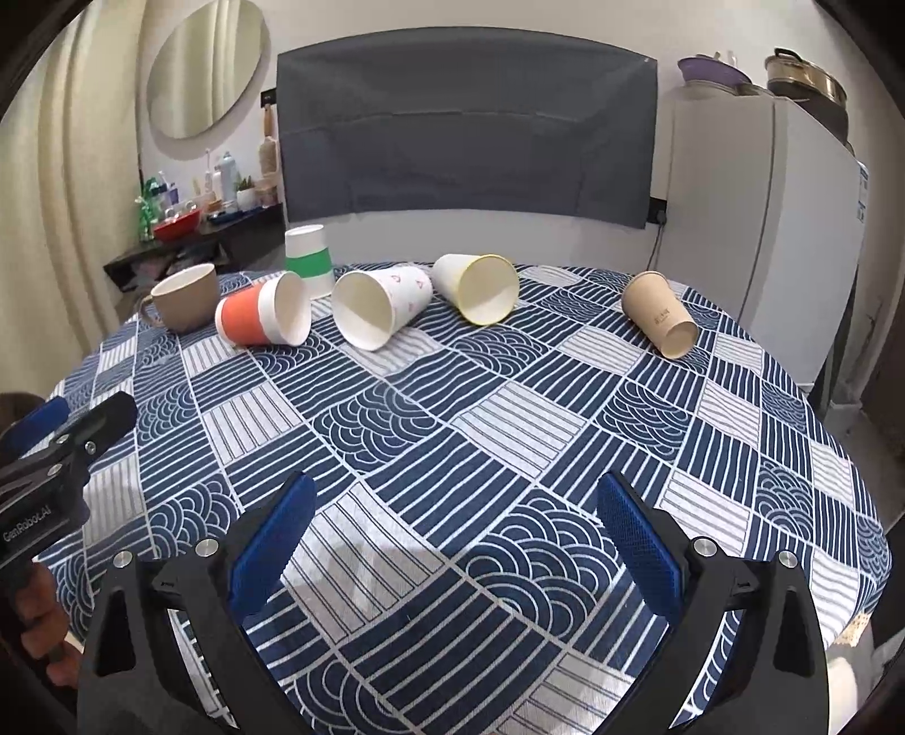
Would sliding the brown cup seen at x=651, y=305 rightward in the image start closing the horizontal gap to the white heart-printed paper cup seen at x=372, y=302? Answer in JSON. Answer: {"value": "no"}
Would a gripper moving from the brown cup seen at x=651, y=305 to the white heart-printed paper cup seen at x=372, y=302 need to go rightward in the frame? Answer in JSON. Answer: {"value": "no"}
